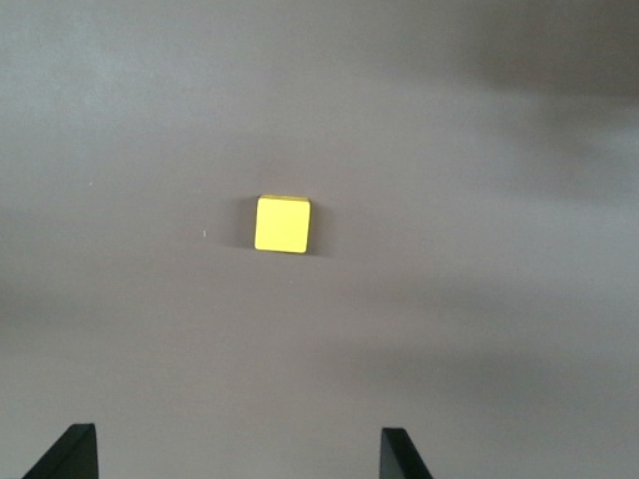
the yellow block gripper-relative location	right by 2.0 cm; up by 6.8 cm; forward by 30.5 cm
